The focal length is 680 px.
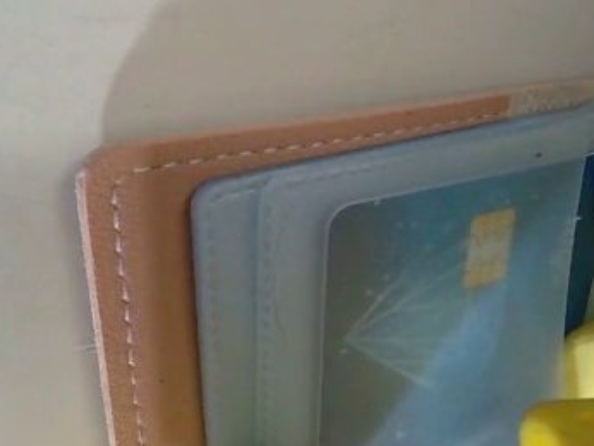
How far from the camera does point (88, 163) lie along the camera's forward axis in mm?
69

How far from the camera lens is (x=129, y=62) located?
0.069 metres

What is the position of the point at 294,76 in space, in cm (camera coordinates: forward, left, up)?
(7.9, 0.0, 1.7)

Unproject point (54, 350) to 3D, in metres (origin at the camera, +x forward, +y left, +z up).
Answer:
(0.075, 0.028, -0.015)

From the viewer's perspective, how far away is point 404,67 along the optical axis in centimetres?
8.6

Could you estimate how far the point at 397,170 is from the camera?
8.0cm

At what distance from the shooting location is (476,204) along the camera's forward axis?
0.087 meters

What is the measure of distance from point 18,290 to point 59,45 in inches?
1.04

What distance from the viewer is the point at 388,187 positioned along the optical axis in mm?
80

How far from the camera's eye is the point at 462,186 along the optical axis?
0.085 meters

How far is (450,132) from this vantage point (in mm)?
85

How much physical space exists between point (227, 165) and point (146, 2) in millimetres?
18

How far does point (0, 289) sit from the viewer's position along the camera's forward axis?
7.0cm

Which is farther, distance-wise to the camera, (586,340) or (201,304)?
(586,340)

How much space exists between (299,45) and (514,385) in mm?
60

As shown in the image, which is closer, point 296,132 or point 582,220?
point 296,132

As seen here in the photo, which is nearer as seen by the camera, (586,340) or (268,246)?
(268,246)

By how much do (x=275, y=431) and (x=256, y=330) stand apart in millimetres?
15

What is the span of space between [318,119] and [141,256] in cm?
2.6

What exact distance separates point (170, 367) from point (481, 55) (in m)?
0.057

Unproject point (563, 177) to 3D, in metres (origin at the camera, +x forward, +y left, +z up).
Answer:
(0.094, -0.036, 0.006)
